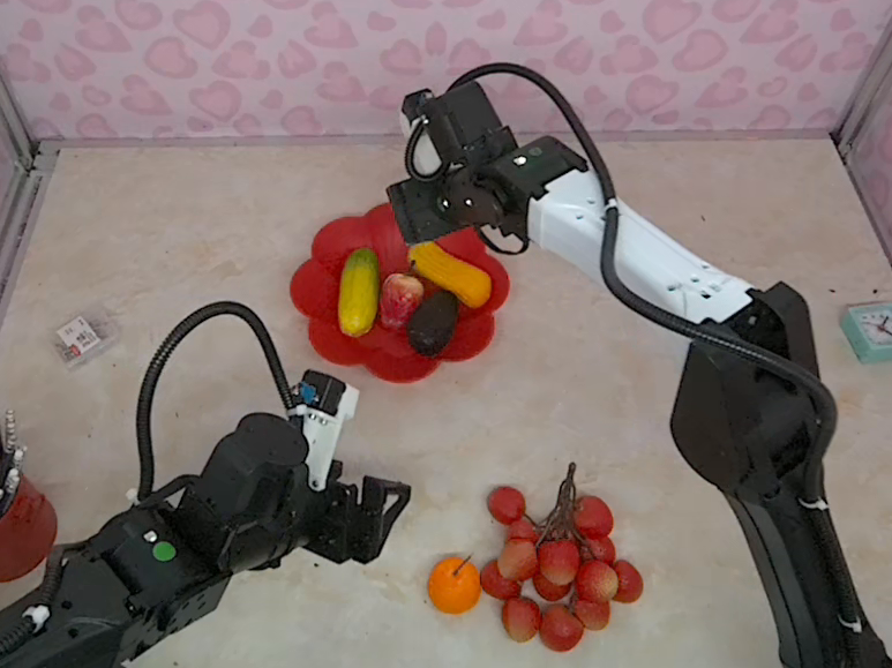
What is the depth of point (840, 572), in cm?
63.1
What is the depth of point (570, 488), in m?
0.811
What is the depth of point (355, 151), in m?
1.225
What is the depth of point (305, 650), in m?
0.809
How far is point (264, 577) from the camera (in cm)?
85.2
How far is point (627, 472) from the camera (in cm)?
92.6
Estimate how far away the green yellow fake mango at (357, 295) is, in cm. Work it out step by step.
Physical size ≈ 10.6 cm
Edge pixels: (357, 252), (357, 338)
Size in the image = 338 - 252 = 86 px
Focal length ≈ 860 px
Depth = focal length · physical size / size in the image = 860 · 10.6 / 86 = 106.0 cm
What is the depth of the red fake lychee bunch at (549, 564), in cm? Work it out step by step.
Physical size ≈ 13.2 cm
Edge pixels: (487, 592), (611, 535)
Size in the image = √((611 - 487)² + (592 - 535)²) = 136 px
Depth = focal length · physical size / size in the image = 860 · 13.2 / 136 = 83.5 cm
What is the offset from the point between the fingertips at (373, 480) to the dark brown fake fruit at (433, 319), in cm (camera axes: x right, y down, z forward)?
6.5, -12.8, 18.5
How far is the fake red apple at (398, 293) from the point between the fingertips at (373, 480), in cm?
26.1
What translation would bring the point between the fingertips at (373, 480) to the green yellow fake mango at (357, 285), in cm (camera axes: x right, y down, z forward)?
-2.3, -16.5, 21.1
